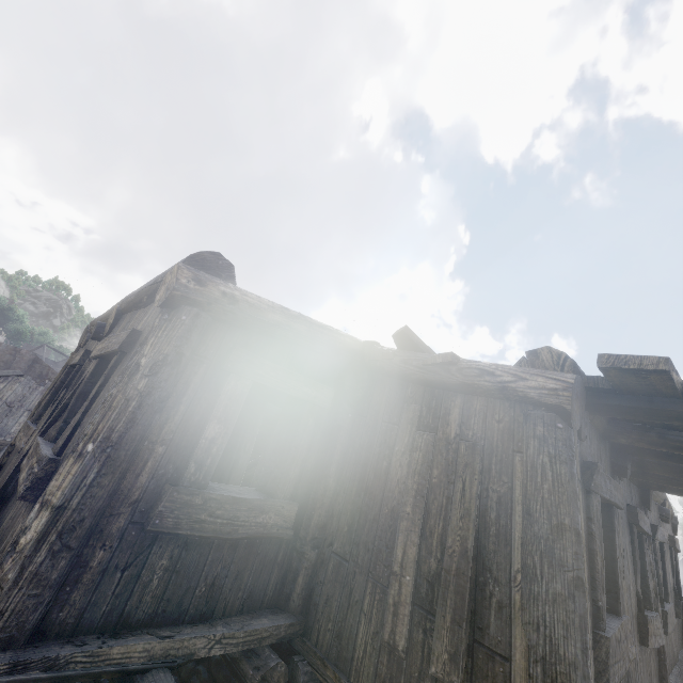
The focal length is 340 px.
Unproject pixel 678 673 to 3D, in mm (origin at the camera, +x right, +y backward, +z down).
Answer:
(5165, -5238, 5099)

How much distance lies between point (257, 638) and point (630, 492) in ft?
16.8

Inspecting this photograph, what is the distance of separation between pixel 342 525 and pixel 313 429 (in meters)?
0.98

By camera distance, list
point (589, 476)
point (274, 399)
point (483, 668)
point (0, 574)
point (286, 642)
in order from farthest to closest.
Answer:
point (274, 399) → point (286, 642) → point (589, 476) → point (483, 668) → point (0, 574)

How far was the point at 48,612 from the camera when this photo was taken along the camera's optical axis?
2070mm

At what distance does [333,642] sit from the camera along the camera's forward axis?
9.43 ft

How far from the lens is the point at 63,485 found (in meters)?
2.22

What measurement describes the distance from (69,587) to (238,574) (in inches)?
48.5

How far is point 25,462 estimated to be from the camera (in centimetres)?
327

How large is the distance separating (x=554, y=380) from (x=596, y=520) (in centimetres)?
115

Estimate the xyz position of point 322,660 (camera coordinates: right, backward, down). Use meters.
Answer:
(-0.15, -2.80, 2.62)

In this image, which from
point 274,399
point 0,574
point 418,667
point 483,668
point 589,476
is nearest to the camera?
point 0,574

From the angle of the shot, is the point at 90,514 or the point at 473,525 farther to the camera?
the point at 473,525

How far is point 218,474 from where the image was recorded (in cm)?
500

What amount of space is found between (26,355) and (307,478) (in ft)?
153

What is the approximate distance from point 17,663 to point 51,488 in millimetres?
879

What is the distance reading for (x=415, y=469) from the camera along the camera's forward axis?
10.4 ft

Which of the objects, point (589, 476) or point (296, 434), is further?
point (296, 434)

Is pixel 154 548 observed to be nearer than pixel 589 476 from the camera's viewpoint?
Yes

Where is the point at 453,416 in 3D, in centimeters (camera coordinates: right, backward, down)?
(106, -324, 71)

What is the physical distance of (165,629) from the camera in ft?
8.04

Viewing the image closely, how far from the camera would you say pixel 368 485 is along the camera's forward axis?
11.3 ft

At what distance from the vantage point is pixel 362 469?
142 inches
